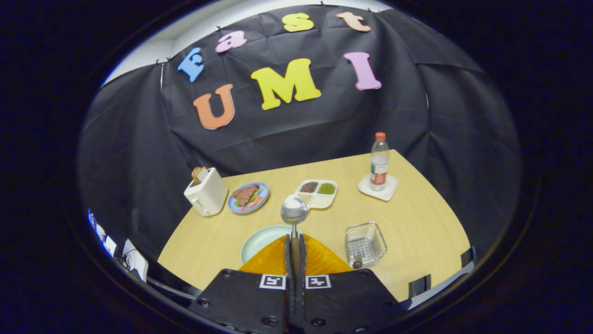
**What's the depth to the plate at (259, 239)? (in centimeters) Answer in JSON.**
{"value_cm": 39.6}

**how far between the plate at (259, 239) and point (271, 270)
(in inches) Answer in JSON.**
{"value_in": 14.9}

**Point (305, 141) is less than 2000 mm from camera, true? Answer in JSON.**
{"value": true}

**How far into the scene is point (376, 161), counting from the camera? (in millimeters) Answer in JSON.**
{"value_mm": 421}

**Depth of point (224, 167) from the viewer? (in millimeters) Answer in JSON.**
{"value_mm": 978}

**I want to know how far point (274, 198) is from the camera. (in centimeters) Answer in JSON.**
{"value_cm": 59.8}

